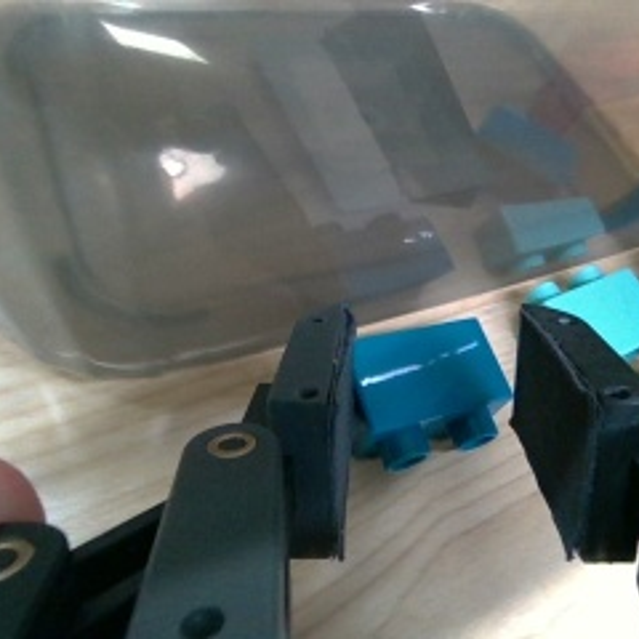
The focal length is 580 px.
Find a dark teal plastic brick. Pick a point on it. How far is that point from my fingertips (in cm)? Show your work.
Where the fingertips would meet: pixel (435, 358), depth ≈ 11.4 cm
Dark teal plastic brick: pixel (427, 392), depth ≈ 11.6 cm
Forward = object depth − fingertip depth = 11.6 − 11.4 = 0.2 cm
Right of the fingertips ≈ -0.1 cm
Down from the fingertips ≈ 0.7 cm
Distance = √(forward² + right² + down²) = √(0.2² + (-0.1)² + 0.7²) = 0.7 cm
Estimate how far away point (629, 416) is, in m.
0.068
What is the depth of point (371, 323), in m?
0.134
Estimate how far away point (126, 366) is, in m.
0.113
